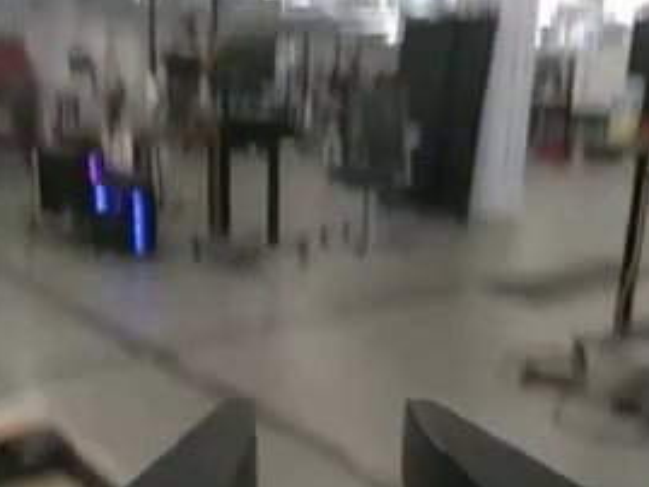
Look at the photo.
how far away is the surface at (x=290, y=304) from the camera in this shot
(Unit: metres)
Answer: About 4.09 m.
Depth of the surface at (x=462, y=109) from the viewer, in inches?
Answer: About 228 in.
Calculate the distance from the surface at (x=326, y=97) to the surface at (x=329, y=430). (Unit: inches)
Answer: About 133 in.
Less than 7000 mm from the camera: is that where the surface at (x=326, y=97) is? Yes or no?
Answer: Yes.
